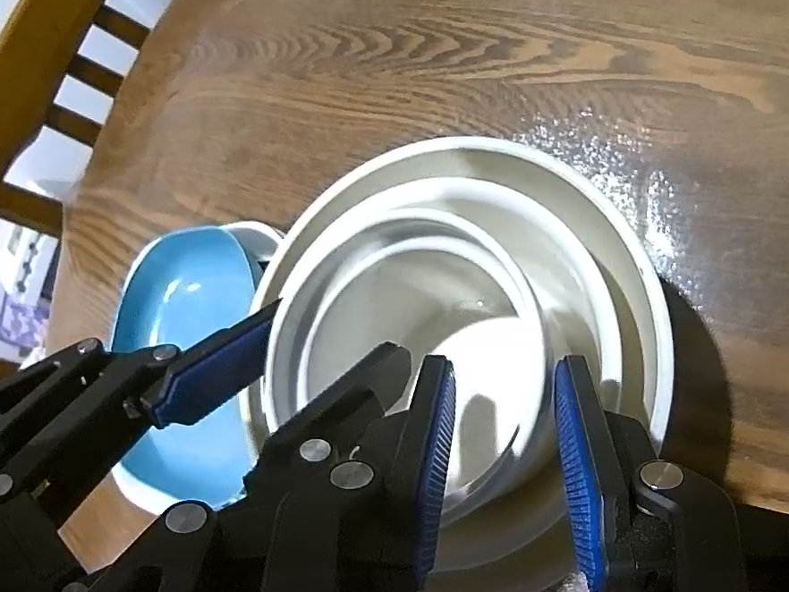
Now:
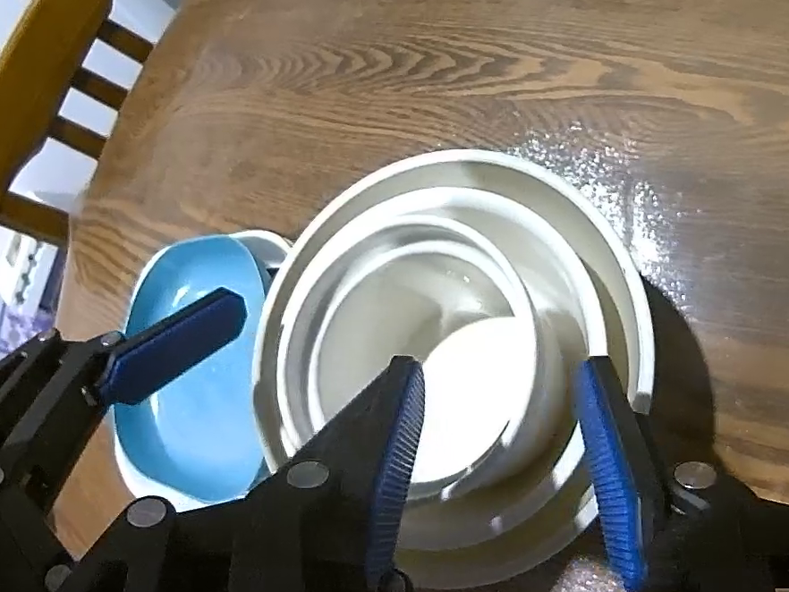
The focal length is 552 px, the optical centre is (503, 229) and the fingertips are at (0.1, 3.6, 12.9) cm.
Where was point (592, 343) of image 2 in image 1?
[604, 345]
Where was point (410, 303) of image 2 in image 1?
[409, 301]
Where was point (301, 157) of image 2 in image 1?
[297, 144]
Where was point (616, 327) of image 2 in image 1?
[631, 328]
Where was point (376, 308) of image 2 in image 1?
[371, 306]
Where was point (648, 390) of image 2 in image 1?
[667, 396]
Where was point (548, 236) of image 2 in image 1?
[555, 230]
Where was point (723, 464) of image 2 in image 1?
[726, 471]
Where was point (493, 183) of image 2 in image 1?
[495, 173]
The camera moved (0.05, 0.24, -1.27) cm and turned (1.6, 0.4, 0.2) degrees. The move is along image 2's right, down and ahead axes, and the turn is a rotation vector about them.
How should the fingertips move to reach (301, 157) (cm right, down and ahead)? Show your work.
Same point in image 1: (297, 144)
Lens distortion: small
With the camera's turn undone = (297, 144) rotated by (-1.6, -0.4, -0.2) degrees = (293, 160)
Disparity in x = 293 − 301 = -8 px, too small to triangulate
Depth by eye ≈ 29.5 cm
Right of the camera ≈ -11.3 cm
Down from the camera ≈ -4.0 cm
From the fingertips = (right, down, depth) − fingertips = (-11.3, -4.0, 29.5) − (0.1, 3.6, 12.9) = (-11.4, -7.6, 16.6) cm
If I closed now, would that point be between the fingertips? no
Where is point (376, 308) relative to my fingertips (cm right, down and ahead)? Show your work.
Same point in image 1: (371, 306)
Lens distortion: small
With the camera's turn undone = (371, 306) rotated by (-1.6, -0.4, -0.2) degrees = (367, 322)
Disparity in y = 322 − 308 = 14 px
Pixels from centre = 322 − 229 = 93 px
Depth = (focal length × move down − pixels from centre × move ahead) ÷ disparity = (552 × 0.24 − 93 × (-1.27)) ÷ 14 = (132.48 − (-118.11)) ÷ 14 = 250.59 ÷ 14 = 17.9 cm
Right of the camera = (x − centre x) × depth ÷ focal length = (376 − 503) × 17.9 ÷ 552 = -4.1 cm
Down from the camera = (y − centre y) × depth ÷ focal length = (308 − 229) × 17.9 ÷ 552 = 2.6 cm
From the fingertips = (right, down, depth) − fingertips = (-4.1, 2.6, 17.9) − (0.1, 3.6, 12.9) = (-4.2, -1.0, 5.0) cm
If I closed now, would that point be between the fingertips? no
